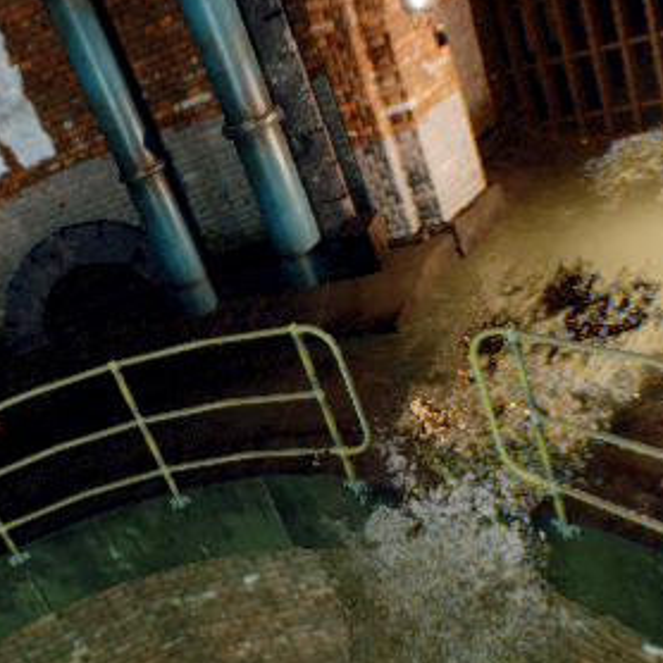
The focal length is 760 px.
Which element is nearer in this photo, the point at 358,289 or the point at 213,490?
the point at 213,490

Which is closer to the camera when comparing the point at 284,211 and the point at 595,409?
the point at 595,409

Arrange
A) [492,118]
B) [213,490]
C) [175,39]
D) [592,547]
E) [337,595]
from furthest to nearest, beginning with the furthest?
[492,118]
[175,39]
[337,595]
[213,490]
[592,547]

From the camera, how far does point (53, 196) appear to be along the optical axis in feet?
27.0

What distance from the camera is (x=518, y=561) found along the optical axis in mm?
5577

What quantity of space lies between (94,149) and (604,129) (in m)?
6.04

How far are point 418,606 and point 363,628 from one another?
70 centimetres

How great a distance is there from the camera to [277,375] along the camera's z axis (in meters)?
7.10

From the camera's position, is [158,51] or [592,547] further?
[158,51]

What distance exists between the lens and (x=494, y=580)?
581cm

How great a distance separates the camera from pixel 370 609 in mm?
6554

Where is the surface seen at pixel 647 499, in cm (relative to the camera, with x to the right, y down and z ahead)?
(162, 90, 448)

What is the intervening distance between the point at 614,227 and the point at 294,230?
3090 millimetres

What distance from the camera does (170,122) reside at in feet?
26.3

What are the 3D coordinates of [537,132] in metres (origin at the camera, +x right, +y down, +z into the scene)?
(2.42, -2.46, 10.09)

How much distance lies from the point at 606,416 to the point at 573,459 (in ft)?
1.32

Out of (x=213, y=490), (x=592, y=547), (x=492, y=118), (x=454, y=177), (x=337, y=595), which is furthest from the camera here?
(x=492, y=118)

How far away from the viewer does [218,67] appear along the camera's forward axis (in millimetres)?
7122

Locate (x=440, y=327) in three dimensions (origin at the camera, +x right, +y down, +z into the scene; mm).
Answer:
(890, -31, 7077)

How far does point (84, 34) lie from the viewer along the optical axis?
706 cm

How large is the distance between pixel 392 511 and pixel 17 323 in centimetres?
525

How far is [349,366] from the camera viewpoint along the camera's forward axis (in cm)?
684

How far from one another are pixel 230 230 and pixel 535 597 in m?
4.85
